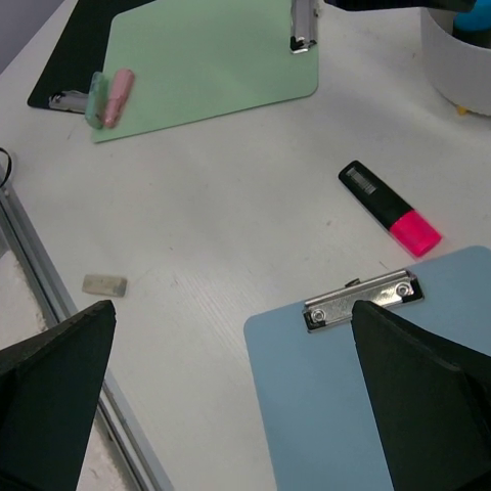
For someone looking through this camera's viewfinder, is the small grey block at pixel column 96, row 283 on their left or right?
Left.
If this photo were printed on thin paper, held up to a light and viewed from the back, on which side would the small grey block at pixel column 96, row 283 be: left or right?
Right.
